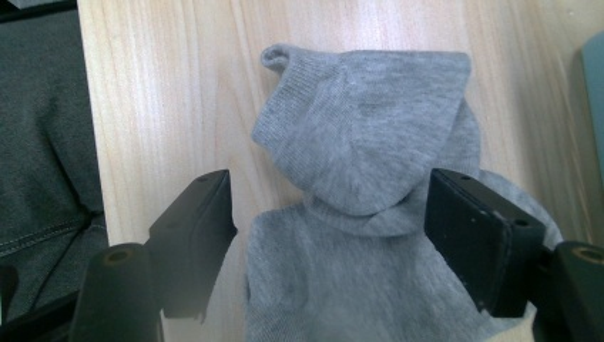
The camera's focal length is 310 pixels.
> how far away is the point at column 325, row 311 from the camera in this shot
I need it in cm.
The depth is 13.4 centimeters.
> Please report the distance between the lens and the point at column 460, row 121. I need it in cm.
11.2 centimeters, roughly.
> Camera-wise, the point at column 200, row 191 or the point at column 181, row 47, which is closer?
The point at column 200, row 191.
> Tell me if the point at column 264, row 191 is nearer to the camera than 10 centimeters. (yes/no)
no
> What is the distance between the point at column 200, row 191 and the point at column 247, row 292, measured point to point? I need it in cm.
I get 6.4 centimeters.
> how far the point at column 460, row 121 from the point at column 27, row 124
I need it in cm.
Straight line: 29.6 centimeters.
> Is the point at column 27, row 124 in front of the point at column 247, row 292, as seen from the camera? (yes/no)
no
